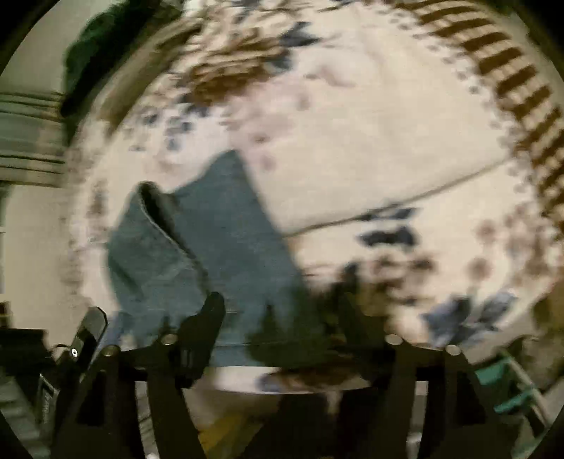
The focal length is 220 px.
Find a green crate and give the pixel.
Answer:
(508,381)

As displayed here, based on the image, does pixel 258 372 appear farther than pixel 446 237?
Yes

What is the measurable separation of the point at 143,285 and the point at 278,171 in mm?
266

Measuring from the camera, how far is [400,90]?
0.146 m

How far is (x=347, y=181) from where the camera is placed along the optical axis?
18.0cm

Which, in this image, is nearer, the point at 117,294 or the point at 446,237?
the point at 446,237

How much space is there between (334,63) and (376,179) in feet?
0.441

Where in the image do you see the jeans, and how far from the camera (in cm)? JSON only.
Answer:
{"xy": [212, 254], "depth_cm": 22.5}

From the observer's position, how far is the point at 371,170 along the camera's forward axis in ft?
0.559

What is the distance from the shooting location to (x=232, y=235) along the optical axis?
0.706 ft

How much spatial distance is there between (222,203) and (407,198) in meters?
0.178

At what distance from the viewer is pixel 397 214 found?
0.169 metres

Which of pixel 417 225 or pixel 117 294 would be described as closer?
pixel 417 225

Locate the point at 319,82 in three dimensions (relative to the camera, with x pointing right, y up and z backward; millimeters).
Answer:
(40, 159, -176)

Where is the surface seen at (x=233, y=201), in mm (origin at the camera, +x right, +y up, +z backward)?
(-47, 38, -212)

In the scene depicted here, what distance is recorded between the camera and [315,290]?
20.1 centimetres

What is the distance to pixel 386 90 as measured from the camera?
0.152m

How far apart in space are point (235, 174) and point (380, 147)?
0.141 metres

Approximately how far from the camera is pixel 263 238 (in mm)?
208
